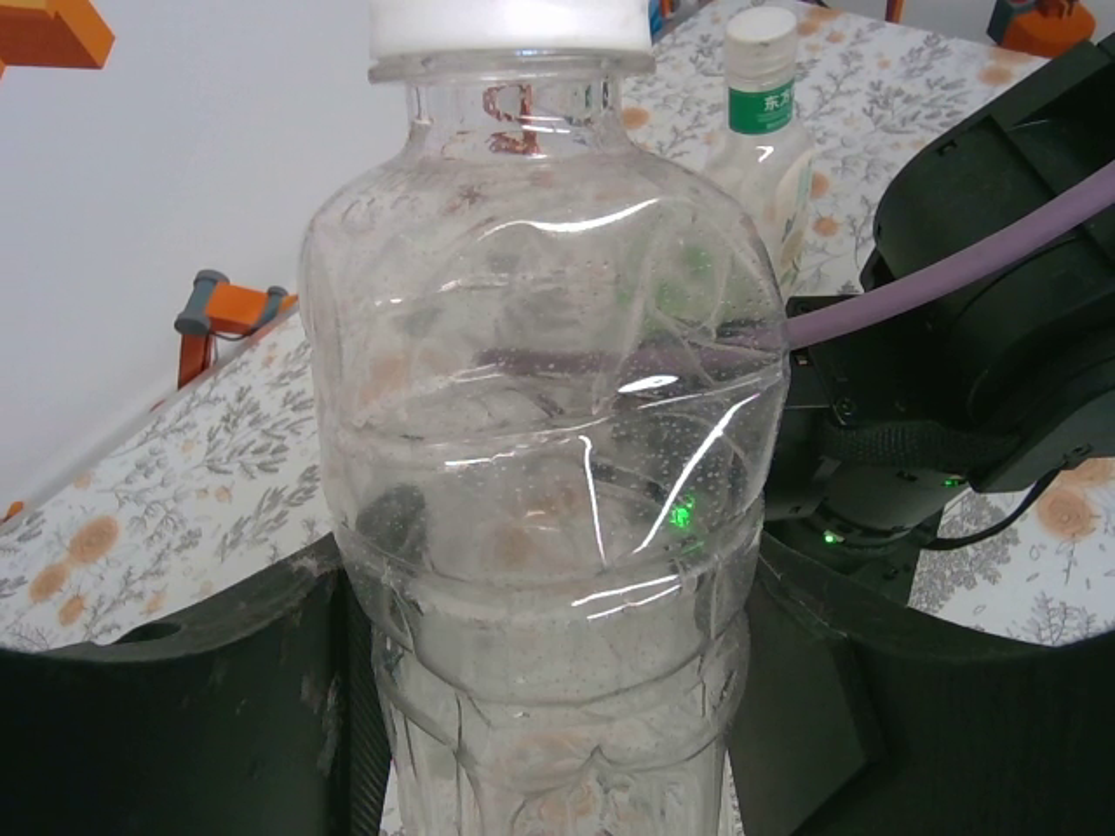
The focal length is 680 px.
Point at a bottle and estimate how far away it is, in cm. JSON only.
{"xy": [760, 164], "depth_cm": 42.1}
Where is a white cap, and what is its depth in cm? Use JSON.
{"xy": [760, 44], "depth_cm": 36.7}
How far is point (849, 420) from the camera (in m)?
0.186
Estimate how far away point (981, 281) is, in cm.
16.5
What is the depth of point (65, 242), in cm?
51.2
